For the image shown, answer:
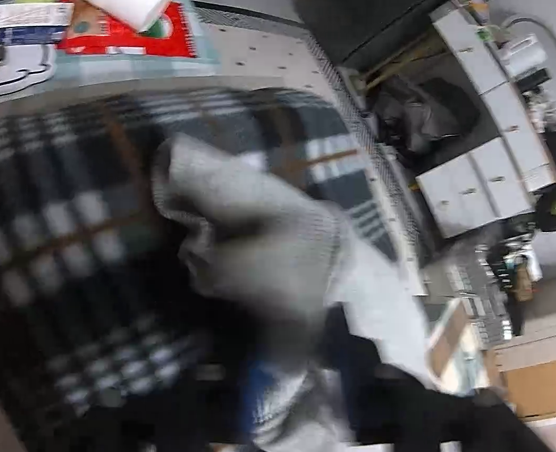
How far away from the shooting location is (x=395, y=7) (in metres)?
1.173

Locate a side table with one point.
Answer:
[131, 67]

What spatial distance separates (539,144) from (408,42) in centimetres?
80.6

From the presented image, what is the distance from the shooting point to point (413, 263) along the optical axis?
4.179 feet

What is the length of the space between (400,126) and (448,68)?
0.427 meters

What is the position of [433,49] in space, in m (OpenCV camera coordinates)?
(0.719, -0.841, 1.234)

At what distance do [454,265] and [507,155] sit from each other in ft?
1.683

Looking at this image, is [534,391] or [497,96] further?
[534,391]

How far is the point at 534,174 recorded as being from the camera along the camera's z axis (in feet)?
3.243

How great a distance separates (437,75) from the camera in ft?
4.541

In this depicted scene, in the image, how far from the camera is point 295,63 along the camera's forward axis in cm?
134.3

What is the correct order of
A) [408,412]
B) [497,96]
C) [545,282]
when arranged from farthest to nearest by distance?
[545,282] > [497,96] > [408,412]

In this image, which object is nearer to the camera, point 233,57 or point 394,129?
point 233,57

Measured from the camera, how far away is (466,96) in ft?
4.316

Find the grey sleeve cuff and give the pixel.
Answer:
(245, 220)

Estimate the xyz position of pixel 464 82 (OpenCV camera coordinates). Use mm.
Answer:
(925, -729, 1311)

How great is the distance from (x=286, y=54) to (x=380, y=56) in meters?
0.505

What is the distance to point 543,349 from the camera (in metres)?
1.063

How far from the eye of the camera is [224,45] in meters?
1.112

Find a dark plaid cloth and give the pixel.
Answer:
[60, 214]
